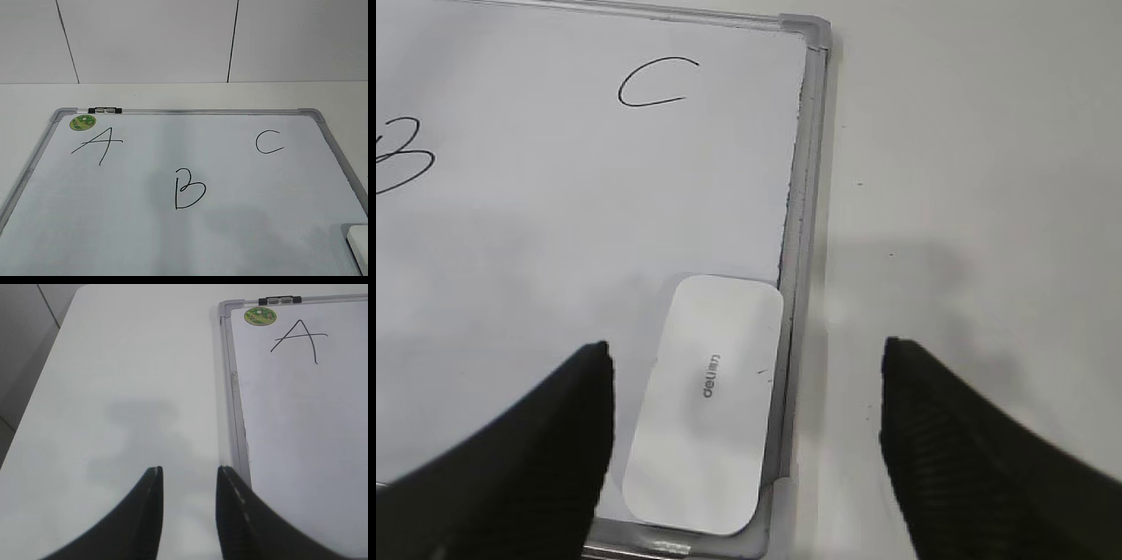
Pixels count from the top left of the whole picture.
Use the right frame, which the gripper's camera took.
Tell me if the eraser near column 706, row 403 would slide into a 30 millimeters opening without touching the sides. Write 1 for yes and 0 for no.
0
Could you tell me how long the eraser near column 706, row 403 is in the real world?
Estimated 13.3 centimeters.
